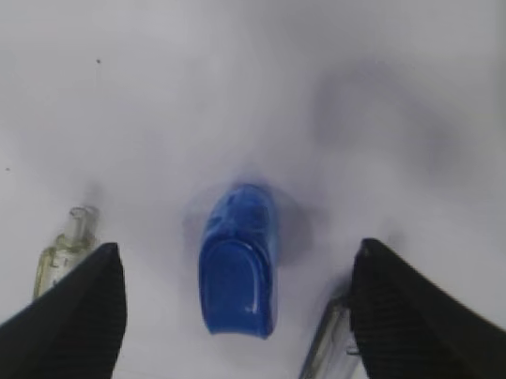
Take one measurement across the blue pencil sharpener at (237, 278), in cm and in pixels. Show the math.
Physical size ≈ 4.2 cm
Edge pixels: (236, 333), (240, 184)
Apparent size = sqrt((240 - 236)^2 + (333 - 184)^2) = 149 px
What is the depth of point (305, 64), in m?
0.13
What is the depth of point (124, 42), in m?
0.14
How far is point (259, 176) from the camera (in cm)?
14.2
